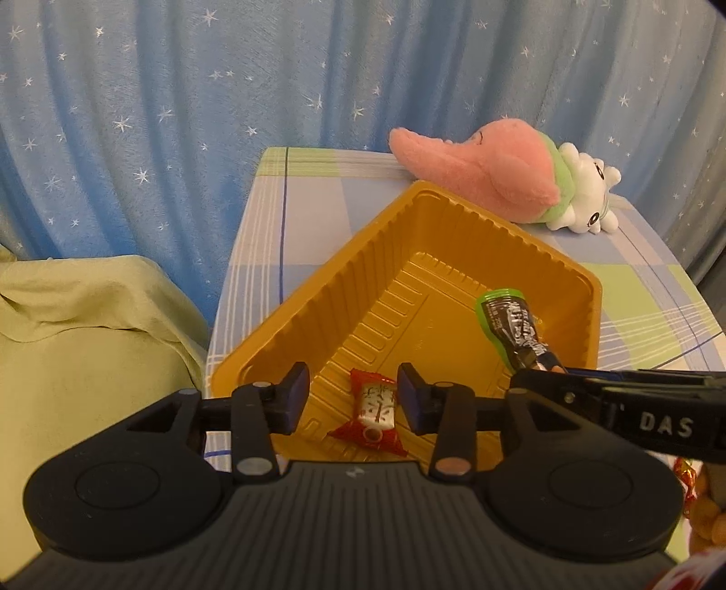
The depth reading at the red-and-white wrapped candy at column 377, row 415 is 199 mm.
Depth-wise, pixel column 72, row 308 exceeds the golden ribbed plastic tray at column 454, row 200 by 231 mm.
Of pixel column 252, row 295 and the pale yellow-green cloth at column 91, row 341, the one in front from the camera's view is pixel column 252, row 295.
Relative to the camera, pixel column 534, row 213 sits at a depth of 365 mm.
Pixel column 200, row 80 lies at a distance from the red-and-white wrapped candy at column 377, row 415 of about 540 mm.
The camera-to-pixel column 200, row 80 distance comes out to 428 mm.
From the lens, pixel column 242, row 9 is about 350 mm away.
